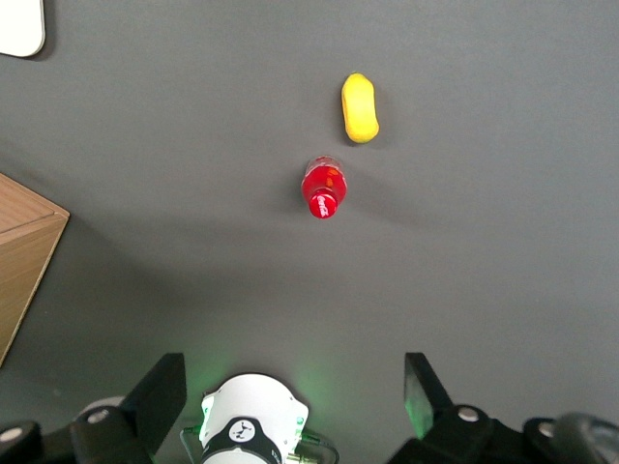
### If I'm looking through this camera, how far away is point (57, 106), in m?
Somewhere near 0.506 m.

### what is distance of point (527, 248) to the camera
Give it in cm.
That's 56.4 cm.

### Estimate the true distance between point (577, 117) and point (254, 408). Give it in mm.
Roughly 636 mm in a straight line.

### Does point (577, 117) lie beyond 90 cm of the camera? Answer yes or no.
no

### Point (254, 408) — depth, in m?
0.592 m or so.

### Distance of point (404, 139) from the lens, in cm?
I'd estimate 51.3 cm.

